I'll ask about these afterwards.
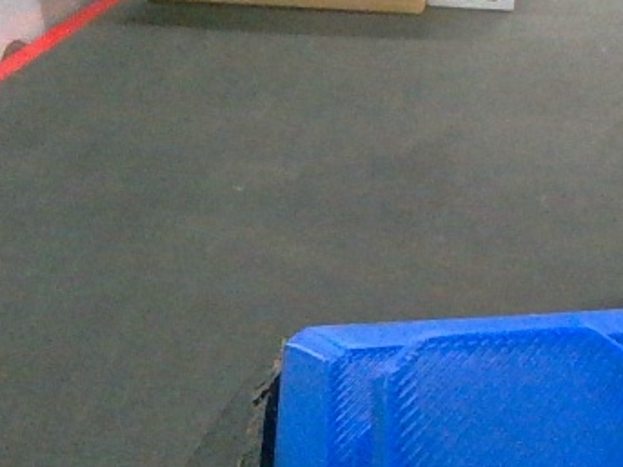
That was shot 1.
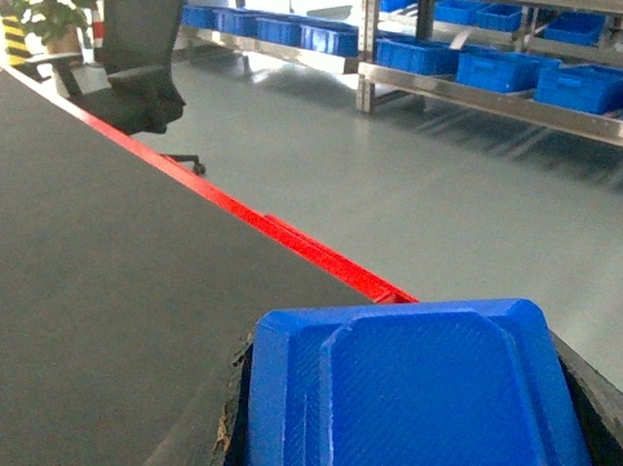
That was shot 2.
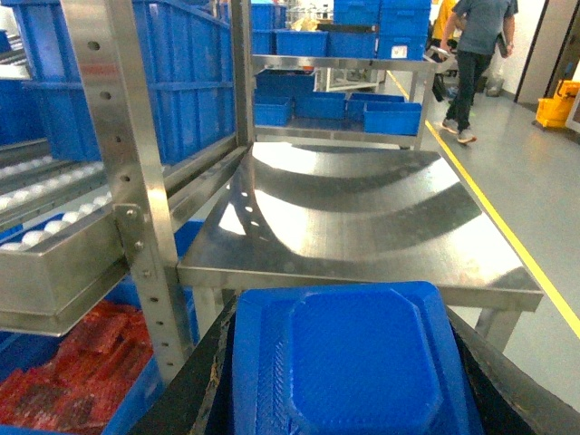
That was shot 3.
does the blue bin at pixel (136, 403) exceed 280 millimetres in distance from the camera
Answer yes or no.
yes
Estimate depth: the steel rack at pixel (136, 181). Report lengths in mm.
approximately 462 millimetres
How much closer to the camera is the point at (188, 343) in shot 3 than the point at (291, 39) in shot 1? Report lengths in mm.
405 millimetres
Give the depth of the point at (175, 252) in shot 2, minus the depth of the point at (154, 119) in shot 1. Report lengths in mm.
-213 millimetres
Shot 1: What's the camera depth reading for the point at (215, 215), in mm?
approximately 670 millimetres
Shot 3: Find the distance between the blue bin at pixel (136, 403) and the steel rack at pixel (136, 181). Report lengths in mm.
approximately 452 millimetres
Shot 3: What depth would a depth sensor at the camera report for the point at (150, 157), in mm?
approximately 465 millimetres
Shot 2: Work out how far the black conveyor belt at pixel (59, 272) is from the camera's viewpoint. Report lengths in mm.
approximately 605 millimetres
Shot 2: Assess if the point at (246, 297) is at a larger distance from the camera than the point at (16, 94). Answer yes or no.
no
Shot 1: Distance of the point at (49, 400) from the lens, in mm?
approximately 496 millimetres
